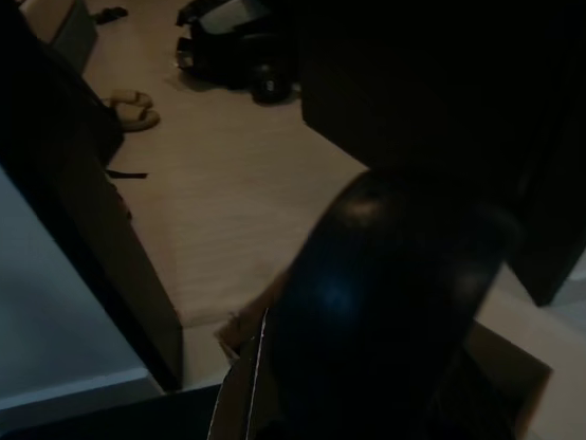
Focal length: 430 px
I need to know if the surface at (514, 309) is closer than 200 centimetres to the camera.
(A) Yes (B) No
A
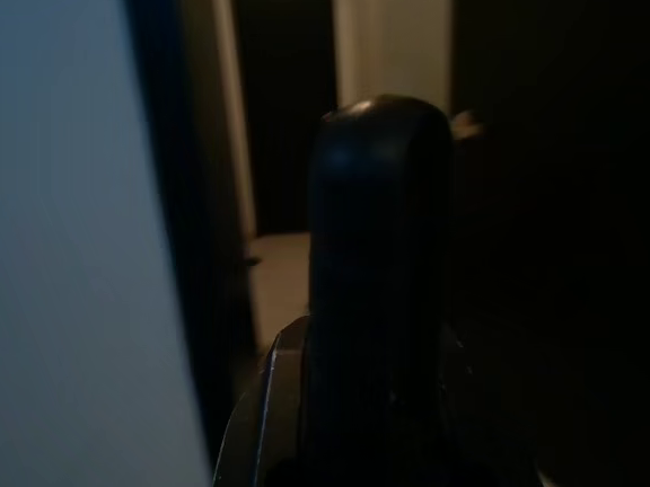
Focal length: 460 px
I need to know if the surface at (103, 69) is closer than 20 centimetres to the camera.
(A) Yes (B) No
B
